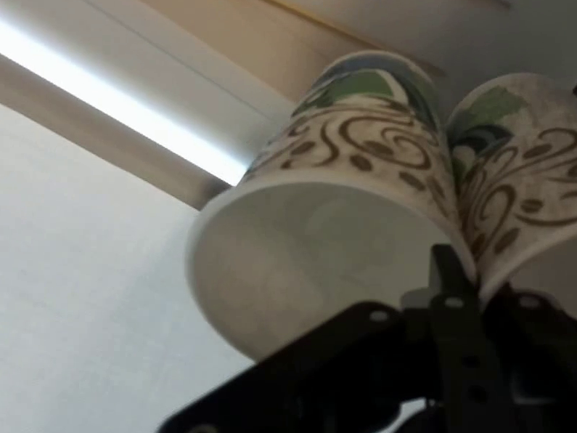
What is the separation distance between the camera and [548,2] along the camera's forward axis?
0.403 m

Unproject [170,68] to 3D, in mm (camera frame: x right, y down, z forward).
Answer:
(-82, -105, 395)

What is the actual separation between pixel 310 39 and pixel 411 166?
1.094ft

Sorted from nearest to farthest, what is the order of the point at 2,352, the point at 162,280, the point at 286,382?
the point at 286,382
the point at 2,352
the point at 162,280

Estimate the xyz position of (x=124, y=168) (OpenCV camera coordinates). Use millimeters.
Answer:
(-112, -33, 391)

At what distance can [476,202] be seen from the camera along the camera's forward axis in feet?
0.537

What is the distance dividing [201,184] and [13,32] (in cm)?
16.0

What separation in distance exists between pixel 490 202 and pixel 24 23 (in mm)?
358

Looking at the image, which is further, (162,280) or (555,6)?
(555,6)

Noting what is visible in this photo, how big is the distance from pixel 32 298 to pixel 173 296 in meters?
0.078

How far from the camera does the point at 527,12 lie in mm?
410

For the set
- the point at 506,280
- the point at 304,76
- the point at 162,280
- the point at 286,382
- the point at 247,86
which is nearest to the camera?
the point at 286,382

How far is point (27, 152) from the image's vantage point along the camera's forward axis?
0.356 m

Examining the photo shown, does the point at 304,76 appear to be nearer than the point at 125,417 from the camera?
No

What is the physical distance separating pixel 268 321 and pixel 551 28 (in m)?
0.370

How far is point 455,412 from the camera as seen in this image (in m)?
0.080

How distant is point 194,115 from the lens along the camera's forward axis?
416 mm

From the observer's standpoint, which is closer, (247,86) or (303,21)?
(247,86)

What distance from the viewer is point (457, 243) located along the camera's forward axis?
139mm

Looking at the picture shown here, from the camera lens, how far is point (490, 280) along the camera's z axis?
0.442ft

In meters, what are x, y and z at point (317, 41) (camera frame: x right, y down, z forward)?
(0.026, -0.150, 0.457)

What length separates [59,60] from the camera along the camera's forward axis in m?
0.407
